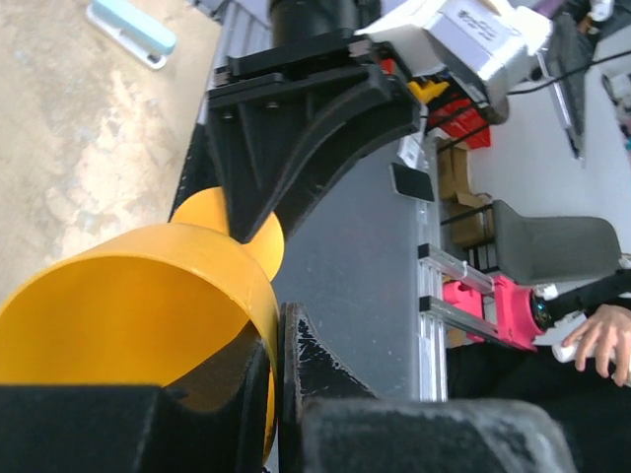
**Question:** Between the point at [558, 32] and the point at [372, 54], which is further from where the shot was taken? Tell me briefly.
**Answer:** The point at [558, 32].

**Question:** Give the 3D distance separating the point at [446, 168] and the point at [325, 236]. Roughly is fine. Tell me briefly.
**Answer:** Approximately 230 cm.

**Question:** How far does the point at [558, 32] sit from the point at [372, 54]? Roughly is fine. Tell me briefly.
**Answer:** ~62 cm

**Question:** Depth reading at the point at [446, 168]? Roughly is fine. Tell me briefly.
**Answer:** It's 279 cm away.

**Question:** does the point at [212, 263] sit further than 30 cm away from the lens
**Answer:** no

